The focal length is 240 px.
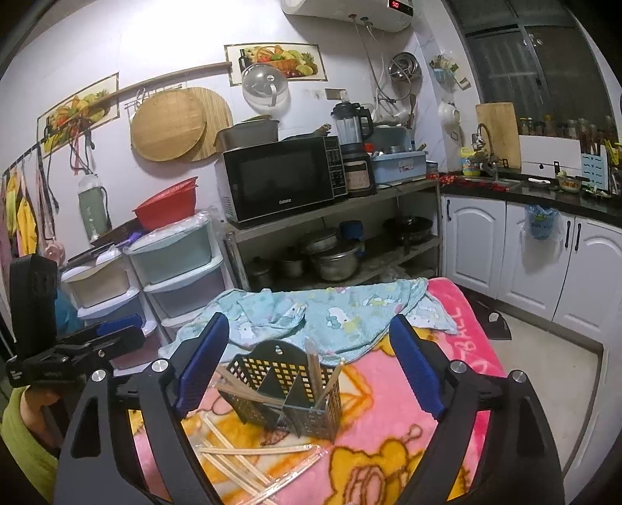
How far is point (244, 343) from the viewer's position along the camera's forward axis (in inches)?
21.14

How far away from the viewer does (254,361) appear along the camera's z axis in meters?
0.358

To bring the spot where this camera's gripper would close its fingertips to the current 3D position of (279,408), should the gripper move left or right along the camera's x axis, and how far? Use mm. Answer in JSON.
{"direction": "left", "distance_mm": 42}

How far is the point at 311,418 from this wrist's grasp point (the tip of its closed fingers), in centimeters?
23.1

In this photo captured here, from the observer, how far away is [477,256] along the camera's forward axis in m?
1.137

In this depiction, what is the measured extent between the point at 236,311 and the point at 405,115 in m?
1.389

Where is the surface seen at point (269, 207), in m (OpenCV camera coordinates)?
(-0.142, -0.171, 0.835)

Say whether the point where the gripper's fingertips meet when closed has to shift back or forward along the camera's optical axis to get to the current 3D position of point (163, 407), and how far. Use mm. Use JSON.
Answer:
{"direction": "back", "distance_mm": 79}

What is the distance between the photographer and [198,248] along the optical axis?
79.8 cm

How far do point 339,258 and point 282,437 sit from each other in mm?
780

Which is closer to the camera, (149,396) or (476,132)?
(149,396)

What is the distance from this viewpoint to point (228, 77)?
0.929 meters

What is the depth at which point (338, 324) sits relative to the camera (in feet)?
1.777

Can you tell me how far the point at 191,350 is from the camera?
79mm

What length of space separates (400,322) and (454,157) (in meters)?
1.799

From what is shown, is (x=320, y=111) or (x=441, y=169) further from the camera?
(x=441, y=169)

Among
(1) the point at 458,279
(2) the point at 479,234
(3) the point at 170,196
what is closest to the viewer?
(3) the point at 170,196

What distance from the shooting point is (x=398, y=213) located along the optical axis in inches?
62.04

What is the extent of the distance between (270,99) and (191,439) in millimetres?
1318

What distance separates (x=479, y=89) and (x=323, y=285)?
1.791 m

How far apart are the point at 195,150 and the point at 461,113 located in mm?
1811

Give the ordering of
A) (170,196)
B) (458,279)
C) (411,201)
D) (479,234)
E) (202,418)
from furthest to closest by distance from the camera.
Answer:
(411,201) > (458,279) > (479,234) > (170,196) > (202,418)

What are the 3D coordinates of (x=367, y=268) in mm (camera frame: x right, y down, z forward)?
(284, 64, 1143)

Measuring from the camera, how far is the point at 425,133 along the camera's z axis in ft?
4.584

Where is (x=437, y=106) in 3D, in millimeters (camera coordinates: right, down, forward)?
(874, -1015, 1220)

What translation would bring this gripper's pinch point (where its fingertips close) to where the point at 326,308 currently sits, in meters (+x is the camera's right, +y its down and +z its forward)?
(0.043, 0.100, 0.470)
